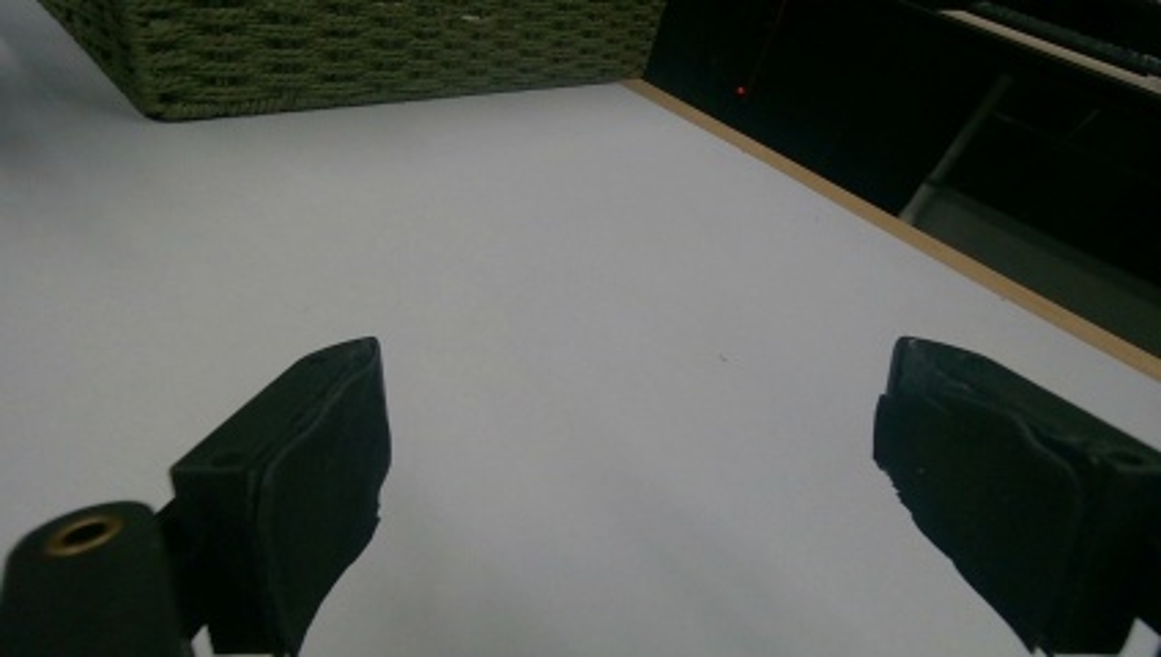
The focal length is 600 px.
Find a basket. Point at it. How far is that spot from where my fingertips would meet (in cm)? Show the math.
Where the fingertips would meet: pixel (626, 362), depth ≈ 11.2 cm
Basket: pixel (371, 47), depth ≈ 32.7 cm
Ahead = object depth − fingertip depth = 32.7 − 11.2 = 21.5 cm
Right of the fingertips ≈ -12.4 cm
Down from the fingertips ≈ -16.1 cm
Distance = √(ahead² + right² + down²) = √(21.5² + (-12.4)² + (-16.1)²) = 29.6 cm
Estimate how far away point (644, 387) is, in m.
0.226
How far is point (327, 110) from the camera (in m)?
0.328
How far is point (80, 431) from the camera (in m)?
0.156
